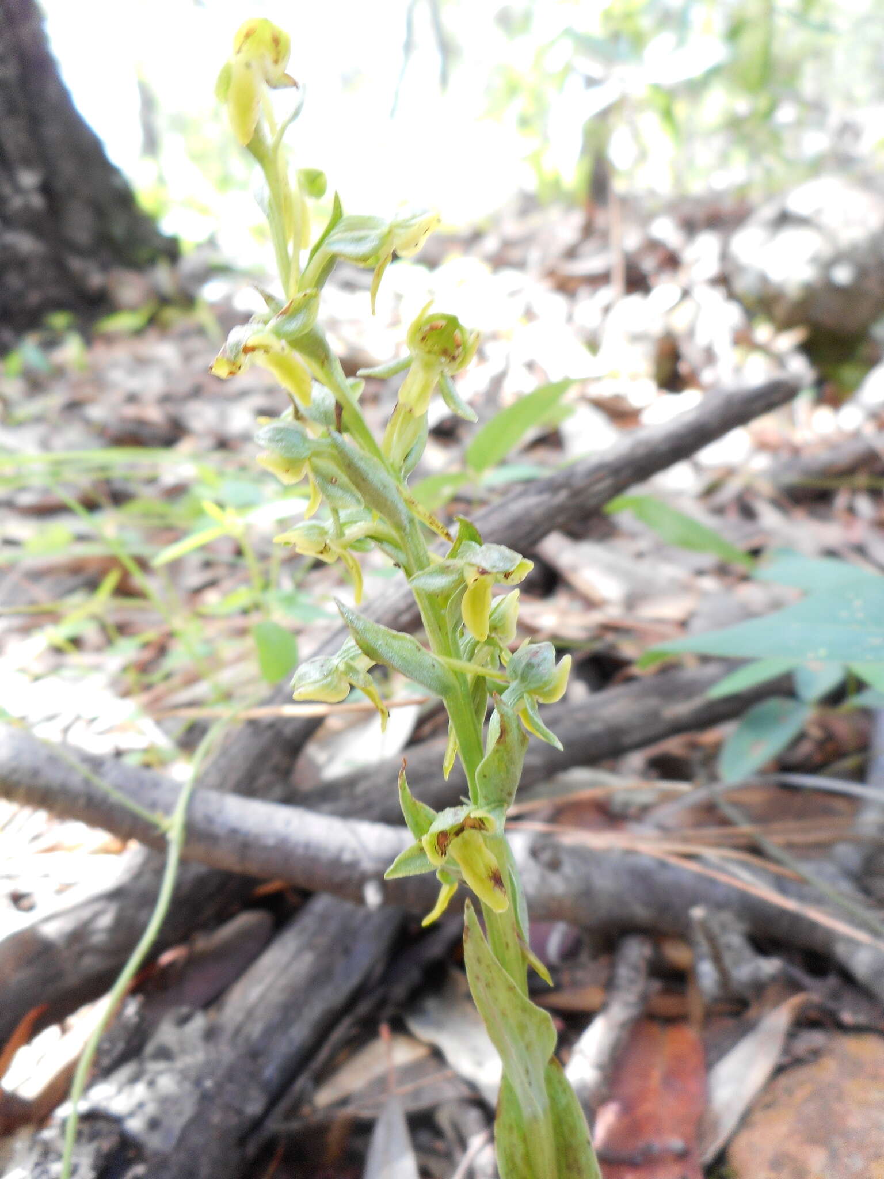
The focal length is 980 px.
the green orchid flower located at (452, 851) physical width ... 1.7 centimeters
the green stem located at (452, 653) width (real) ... 0.3 centimeters
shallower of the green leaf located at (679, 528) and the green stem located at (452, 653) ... The green stem
